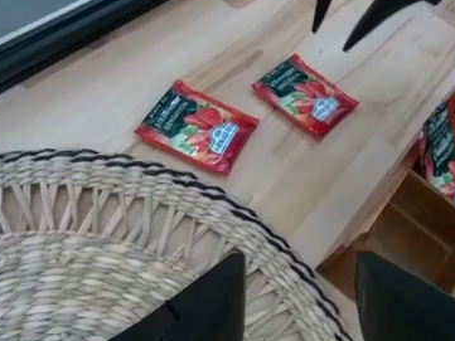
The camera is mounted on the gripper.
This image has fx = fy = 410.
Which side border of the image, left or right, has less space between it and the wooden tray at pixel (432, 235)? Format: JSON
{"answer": "right"}
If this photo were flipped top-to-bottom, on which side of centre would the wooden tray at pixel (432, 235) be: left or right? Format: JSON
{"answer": "right"}
